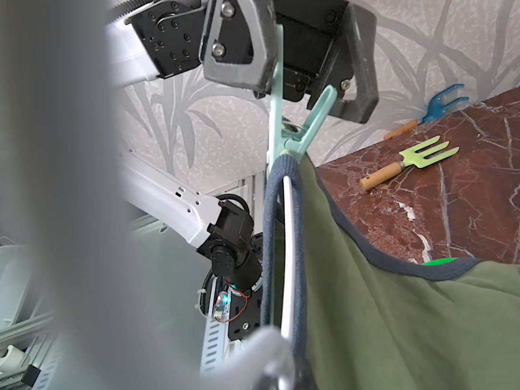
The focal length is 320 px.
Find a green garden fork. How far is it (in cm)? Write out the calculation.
Pixel: (418, 155)
Opposite edges: (360, 181), (448, 143)
Apparent size = sqrt((448 - 360)^2 + (181 - 143)^2) = 96 px
Physical size: about 18.9 cm
Distance from the camera = focal length * physical size / apparent size = 320 * 18.9 / 96 = 63.0 cm
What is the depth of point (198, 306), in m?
0.585
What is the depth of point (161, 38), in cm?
28.5
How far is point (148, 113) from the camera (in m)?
0.732
